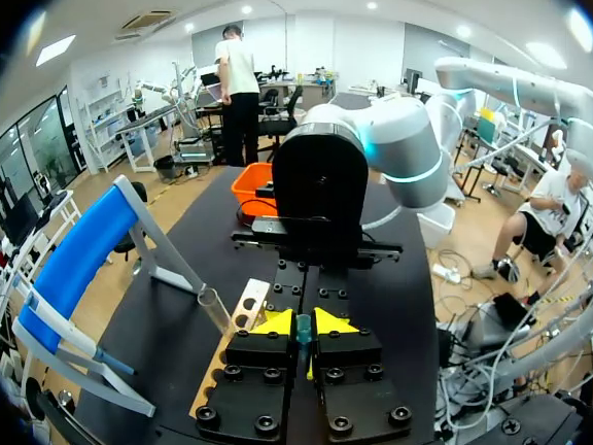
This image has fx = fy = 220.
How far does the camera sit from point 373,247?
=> 16.6 centimeters
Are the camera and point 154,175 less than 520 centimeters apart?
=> yes
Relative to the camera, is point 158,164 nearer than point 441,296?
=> no
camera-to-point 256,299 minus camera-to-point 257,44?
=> -355.0 centimeters
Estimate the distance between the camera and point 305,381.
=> 28.6 centimeters
